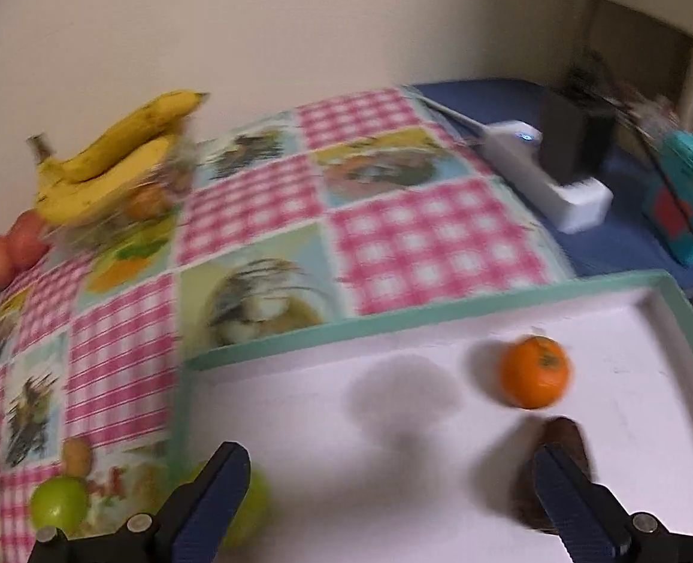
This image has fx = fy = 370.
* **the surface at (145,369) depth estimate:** 0.215 m
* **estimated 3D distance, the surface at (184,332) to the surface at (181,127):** 0.219 m
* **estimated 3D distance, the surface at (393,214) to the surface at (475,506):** 0.186 m
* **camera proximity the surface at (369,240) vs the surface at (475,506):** the surface at (475,506)
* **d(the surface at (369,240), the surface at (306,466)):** 0.143 m
